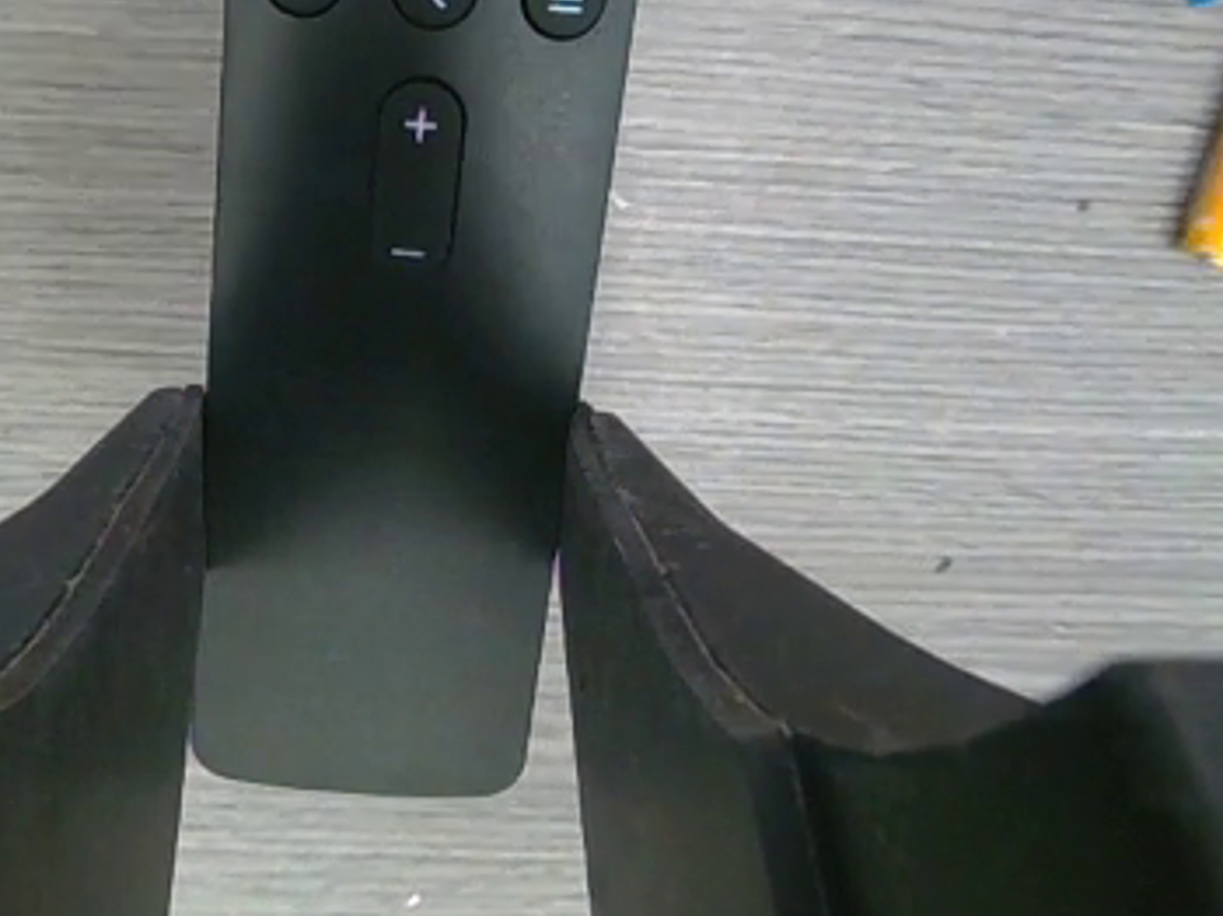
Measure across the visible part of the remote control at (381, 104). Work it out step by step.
Physical size ≈ 3.6 cm
Edges: (223, 96), (617, 117)
Size in the image = √((617 - 223)² + (117 - 96)²) = 395 px
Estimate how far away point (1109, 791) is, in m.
0.04
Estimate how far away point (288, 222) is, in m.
0.13
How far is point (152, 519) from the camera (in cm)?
10.7
